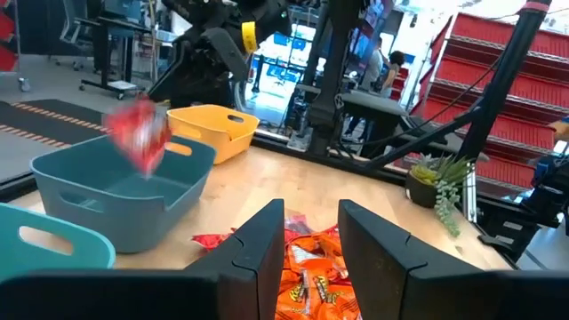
In this picture, how far from the camera is pixel 384,226, in m? Answer: approximately 0.08 meters
Checking: how far is pixel 509,161 from my camera right now, in m? Answer: approximately 2.65 meters
Pixel 478,274 is how far from the camera, in m? Answer: approximately 0.04 meters
In three-dimensional space, how far apart are pixel 384,226 and pixel 509,161, in m? Answer: approximately 3.28 meters
Tell me the distance between the camera and pixel 508,148. In m, please. Answer: approximately 2.60 meters
